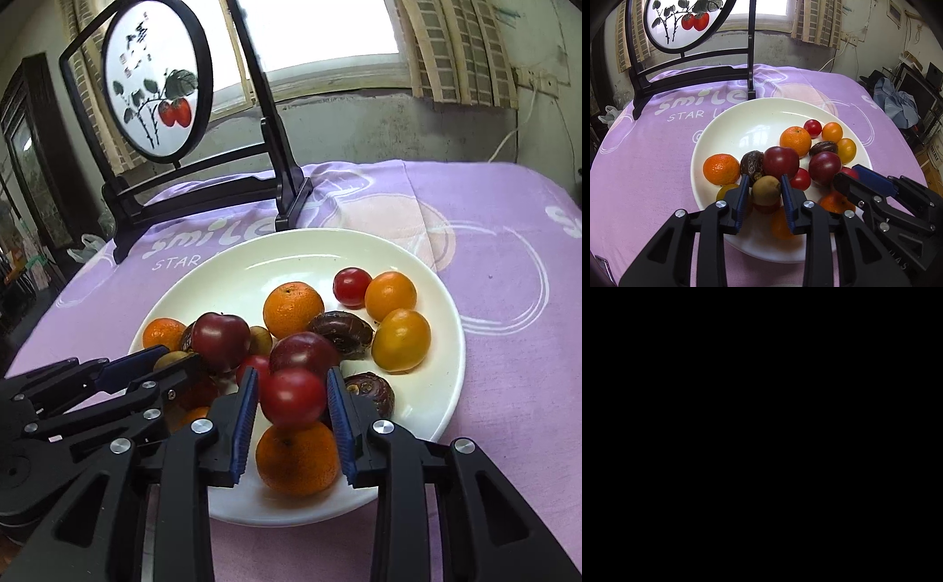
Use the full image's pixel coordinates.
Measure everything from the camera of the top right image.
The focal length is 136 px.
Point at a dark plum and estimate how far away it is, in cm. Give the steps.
Position in the image: (780, 162)
Edge pixels: (762, 161), (799, 166)
Apparent size = sqrt((799 - 762)**2 + (166 - 161)**2) = 37 px
True size ~ 3.8 cm
Depth = focal length * true size / apparent size = 136 * 3.8 / 37 = 14.0 cm
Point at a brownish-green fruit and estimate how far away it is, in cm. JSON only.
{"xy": [765, 190], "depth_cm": 10.6}
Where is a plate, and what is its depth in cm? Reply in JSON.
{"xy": [730, 123], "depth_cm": 21.2}
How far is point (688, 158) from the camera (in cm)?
18.8
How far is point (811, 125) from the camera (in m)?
0.209
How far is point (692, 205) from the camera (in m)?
0.144
